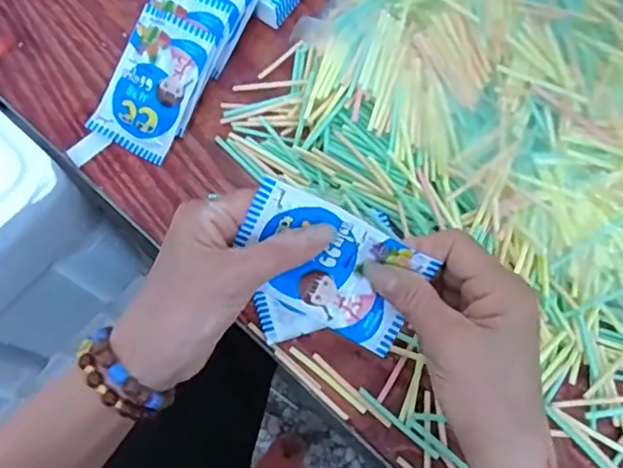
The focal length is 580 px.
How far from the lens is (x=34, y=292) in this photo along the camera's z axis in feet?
1.549

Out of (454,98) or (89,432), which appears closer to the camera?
(89,432)

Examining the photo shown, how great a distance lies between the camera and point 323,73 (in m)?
0.415

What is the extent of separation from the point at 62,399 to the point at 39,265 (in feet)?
0.667

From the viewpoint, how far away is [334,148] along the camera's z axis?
0.417 m

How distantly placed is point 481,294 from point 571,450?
15.4cm

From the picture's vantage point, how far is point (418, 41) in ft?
1.342

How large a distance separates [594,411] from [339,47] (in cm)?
29.7

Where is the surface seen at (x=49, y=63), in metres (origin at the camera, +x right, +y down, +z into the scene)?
(-0.210, -0.136, 0.462)

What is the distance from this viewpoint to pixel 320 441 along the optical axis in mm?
950

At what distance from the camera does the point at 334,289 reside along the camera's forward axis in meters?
0.323

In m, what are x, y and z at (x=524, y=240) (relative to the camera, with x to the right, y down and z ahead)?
(0.140, 0.004, 0.379)

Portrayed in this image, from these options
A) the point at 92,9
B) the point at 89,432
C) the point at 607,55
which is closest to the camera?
the point at 89,432

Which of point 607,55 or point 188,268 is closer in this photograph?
point 188,268

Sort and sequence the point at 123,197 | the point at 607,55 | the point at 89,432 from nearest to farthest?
the point at 89,432, the point at 607,55, the point at 123,197

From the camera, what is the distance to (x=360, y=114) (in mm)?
405

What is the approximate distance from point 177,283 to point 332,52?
21.7 centimetres

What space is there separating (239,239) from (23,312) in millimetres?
261

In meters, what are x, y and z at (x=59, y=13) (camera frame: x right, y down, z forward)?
(-0.209, -0.183, 0.479)

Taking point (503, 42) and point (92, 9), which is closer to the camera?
point (503, 42)

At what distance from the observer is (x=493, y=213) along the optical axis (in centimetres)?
38.7

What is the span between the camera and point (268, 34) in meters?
0.465

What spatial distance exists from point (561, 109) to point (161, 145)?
28.2cm
